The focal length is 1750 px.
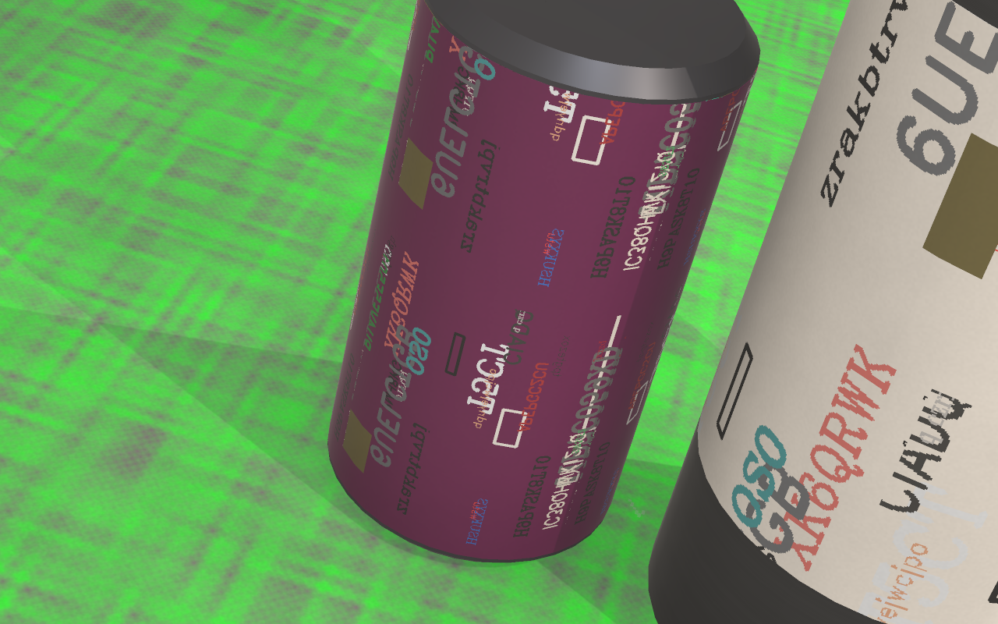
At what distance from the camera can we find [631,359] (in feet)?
1.147

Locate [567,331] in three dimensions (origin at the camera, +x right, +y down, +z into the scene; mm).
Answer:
(13, 4, 336)

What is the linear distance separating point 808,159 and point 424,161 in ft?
0.234

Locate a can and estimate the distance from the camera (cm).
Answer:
[529,260], 32.6 cm

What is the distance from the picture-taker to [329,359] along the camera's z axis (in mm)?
421

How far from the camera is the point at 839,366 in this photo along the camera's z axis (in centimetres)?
31.0

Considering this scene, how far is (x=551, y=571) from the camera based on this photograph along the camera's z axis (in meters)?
0.378

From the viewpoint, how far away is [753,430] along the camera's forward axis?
333 millimetres

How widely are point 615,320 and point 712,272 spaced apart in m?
0.157

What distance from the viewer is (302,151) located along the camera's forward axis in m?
0.496

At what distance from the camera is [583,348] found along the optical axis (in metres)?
0.340

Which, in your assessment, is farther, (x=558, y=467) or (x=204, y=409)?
(x=204, y=409)

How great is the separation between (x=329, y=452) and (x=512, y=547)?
0.048 meters

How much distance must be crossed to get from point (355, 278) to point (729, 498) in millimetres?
144

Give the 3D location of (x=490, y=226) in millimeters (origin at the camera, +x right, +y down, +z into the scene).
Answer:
(-2, -16, 324)

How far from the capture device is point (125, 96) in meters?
0.500

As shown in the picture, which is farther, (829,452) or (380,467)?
(380,467)

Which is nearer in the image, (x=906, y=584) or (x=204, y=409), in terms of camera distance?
(x=906, y=584)
